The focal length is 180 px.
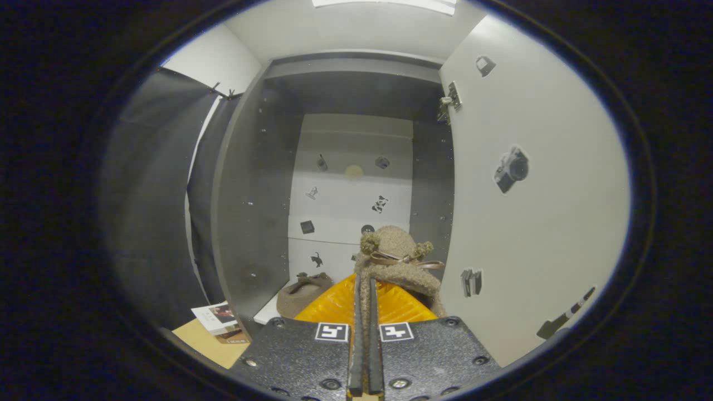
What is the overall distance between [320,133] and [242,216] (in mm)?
351

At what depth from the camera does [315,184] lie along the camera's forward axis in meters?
0.477

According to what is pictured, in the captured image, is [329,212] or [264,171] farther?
[329,212]

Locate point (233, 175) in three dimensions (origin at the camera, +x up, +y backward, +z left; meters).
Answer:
(0.049, -0.226, 0.202)

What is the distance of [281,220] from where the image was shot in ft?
1.388

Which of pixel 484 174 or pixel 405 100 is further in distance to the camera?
pixel 405 100

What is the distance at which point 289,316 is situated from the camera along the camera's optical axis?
0.248 metres

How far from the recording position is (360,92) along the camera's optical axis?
34.5 centimetres

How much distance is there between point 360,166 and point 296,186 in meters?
0.187

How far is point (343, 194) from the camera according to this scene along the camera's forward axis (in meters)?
0.477

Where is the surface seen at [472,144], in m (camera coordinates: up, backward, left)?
(0.093, -0.203, -0.154)

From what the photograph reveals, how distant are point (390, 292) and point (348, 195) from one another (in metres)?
0.383

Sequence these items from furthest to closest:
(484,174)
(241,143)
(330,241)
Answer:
(330,241)
(241,143)
(484,174)

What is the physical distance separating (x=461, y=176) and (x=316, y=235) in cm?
38.8

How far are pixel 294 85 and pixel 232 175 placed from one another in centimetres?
26.1

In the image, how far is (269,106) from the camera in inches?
10.80

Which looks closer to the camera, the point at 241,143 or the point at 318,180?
the point at 241,143

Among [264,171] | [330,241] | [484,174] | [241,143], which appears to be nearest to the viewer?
[484,174]

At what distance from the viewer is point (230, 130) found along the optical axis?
7.74 inches

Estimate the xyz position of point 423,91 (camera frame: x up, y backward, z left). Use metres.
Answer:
(0.277, -0.296, -0.134)

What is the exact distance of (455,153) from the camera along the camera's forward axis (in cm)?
25.1

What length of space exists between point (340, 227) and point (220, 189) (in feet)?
1.071

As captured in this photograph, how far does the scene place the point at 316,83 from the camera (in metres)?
0.295
